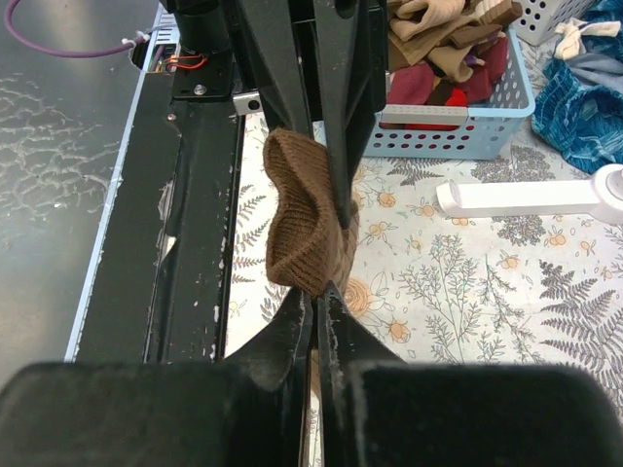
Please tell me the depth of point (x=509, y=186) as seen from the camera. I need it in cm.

42.0 centimetres.

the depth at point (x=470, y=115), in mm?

385 millimetres.

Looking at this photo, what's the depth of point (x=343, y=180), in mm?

154 millimetres.

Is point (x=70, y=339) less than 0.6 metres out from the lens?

Yes.

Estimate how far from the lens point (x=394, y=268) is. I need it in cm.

40.0 centimetres.

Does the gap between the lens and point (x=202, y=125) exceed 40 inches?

No.

